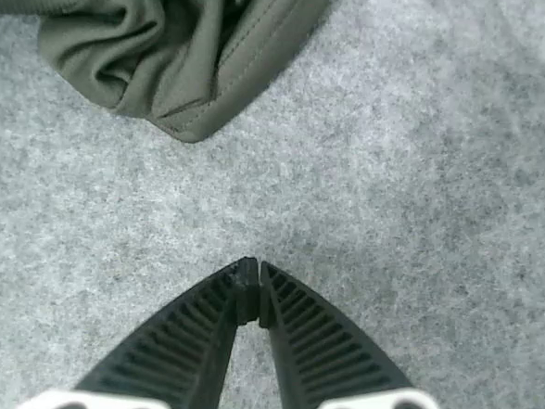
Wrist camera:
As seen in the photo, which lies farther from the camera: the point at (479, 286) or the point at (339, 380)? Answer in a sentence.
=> Comparing how far the point at (479, 286) and the point at (339, 380) are from the camera, the farther is the point at (479, 286).
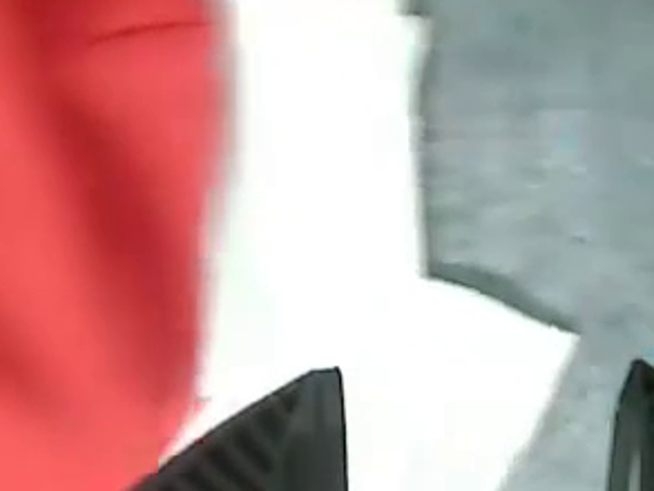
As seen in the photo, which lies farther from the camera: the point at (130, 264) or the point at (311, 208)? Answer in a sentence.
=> Comparing how far the point at (130, 264) and the point at (311, 208) are from the camera, the farther is the point at (311, 208).
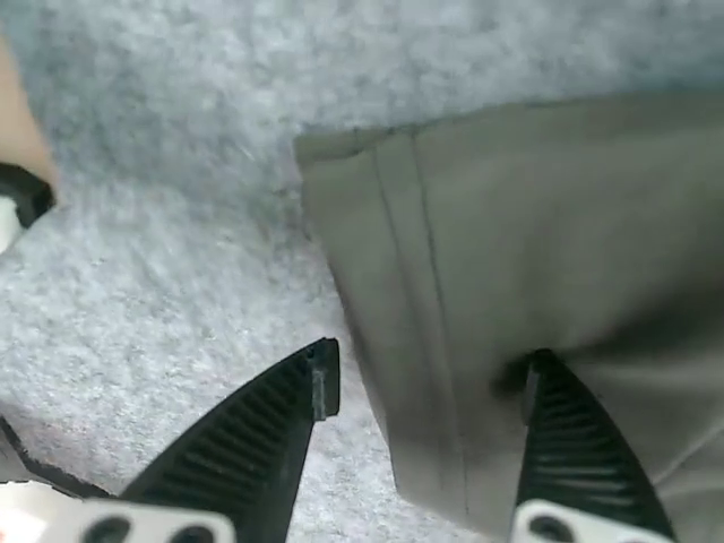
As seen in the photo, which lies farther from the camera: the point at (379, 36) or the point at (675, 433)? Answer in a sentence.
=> Comparing how far the point at (379, 36) and the point at (675, 433) are from the camera, the farther is the point at (675, 433).
